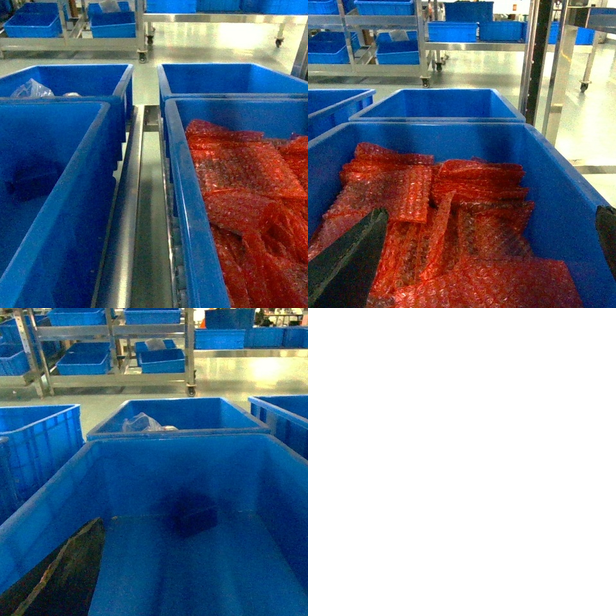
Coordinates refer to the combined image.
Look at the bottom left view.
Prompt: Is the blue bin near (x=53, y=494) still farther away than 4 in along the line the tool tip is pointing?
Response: Yes

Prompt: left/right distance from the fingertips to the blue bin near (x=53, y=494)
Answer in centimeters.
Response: Left 15.3 cm

